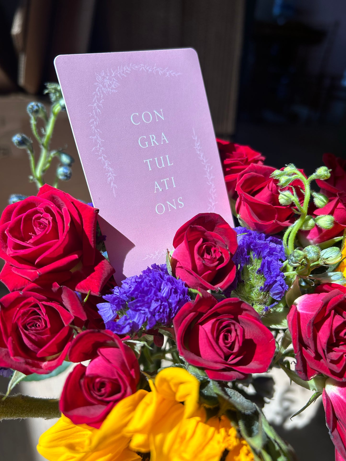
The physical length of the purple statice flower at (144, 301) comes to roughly 0.04 metres.
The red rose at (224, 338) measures 0.05 metres across.
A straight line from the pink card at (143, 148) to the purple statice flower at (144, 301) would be 0.10 metres long.
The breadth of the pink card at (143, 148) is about 0.08 metres.
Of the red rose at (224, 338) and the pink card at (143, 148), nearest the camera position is the red rose.
